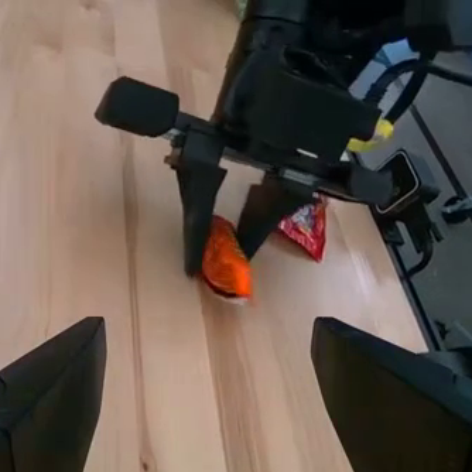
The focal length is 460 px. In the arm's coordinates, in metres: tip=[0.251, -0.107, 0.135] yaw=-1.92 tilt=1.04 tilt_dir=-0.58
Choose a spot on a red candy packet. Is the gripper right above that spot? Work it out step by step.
Red candy packet: pixel (301, 226)
Going straight down, the gripper lands at: (86, 470)
Gap right in the image ≈ 0.143 m
Gap up in the image ≈ 0.182 m
Image right, in the arm's axes = (cos(yaw), sin(yaw)) = (cos(-1.92), sin(-1.92)) = (-0.342, -0.940)
Image up, in the arm's axes = (-sin(yaw), cos(yaw)) = (0.940, -0.342)
Move = gap right × image right + gap up × image up = 0.143 × (-0.342, -0.940) + 0.182 × (0.940, -0.342) = (0.122, -0.197) m
Target = tip + move = (0.251, -0.107) + (0.122, -0.197) = (0.373, -0.304) m
Length of the move = √(0.122² + (-0.197)²) = 0.232 m
Lined up (within 0.02 m)? 0.232 ≥ 0.02, so no
